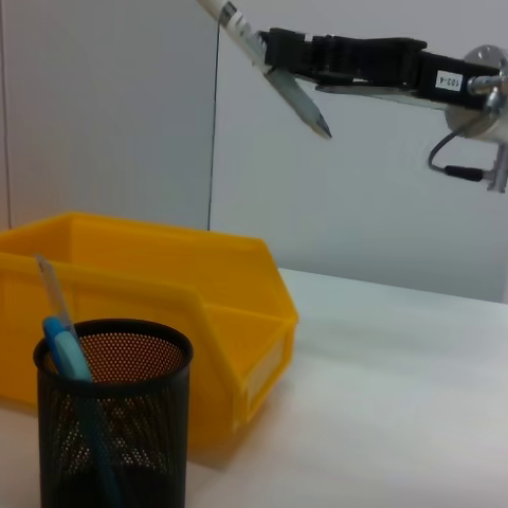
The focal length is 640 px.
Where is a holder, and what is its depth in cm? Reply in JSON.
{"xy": [113, 414], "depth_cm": 31.2}
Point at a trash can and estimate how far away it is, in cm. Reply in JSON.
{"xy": [133, 287], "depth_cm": 40.7}
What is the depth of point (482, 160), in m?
0.813
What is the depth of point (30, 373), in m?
0.468
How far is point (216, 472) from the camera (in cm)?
41.8
